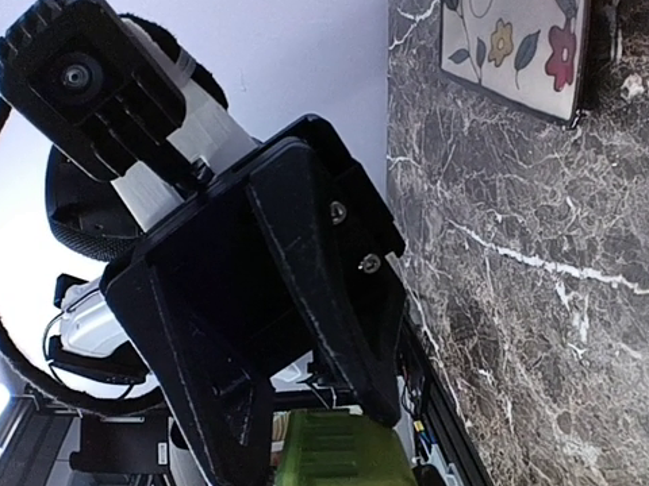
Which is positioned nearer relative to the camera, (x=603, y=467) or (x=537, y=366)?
(x=603, y=467)

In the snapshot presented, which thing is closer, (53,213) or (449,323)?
(53,213)

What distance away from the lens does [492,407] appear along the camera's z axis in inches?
14.01

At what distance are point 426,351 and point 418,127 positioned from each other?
0.876 ft

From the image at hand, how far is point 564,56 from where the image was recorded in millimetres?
212

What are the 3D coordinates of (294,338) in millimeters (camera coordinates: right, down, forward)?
(-11, 34, 164)

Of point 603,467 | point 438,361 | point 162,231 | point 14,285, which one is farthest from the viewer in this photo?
point 14,285

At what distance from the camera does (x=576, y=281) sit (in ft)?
0.783

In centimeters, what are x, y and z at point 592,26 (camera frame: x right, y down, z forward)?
(14.0, -11.6, 19.8)

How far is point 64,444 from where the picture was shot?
335.9 cm

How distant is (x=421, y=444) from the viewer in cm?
56.0

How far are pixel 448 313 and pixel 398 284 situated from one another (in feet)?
1.088

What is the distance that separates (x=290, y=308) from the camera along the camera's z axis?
0.161 meters

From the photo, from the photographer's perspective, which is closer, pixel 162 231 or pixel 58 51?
pixel 58 51

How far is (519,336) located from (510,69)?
0.612 ft

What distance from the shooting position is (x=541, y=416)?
27.7 cm

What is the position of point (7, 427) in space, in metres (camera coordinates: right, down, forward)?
(-0.608, 0.344, 0.693)

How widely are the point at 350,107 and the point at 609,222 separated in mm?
530

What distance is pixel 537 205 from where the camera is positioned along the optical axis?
280 millimetres

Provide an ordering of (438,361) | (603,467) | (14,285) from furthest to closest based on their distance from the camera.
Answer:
(14,285), (438,361), (603,467)

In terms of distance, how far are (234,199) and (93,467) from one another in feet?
3.455

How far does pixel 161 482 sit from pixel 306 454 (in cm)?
603.1

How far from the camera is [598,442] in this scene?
8.34 inches
